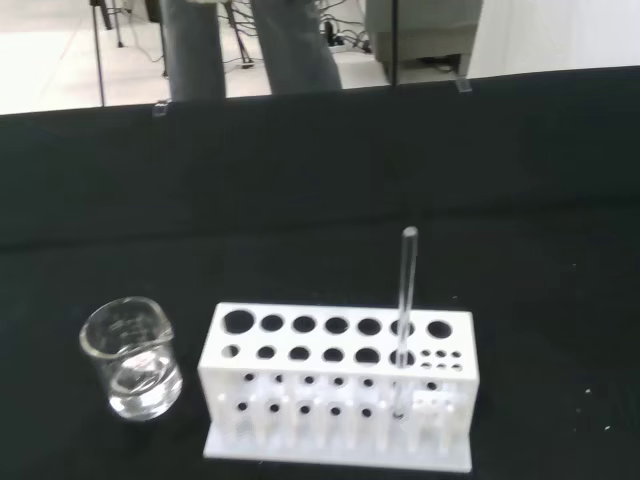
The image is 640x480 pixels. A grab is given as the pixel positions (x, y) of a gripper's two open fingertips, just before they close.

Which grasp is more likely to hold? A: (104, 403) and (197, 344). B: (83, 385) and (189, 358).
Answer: B

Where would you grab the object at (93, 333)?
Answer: [[78, 366], [177, 324]]

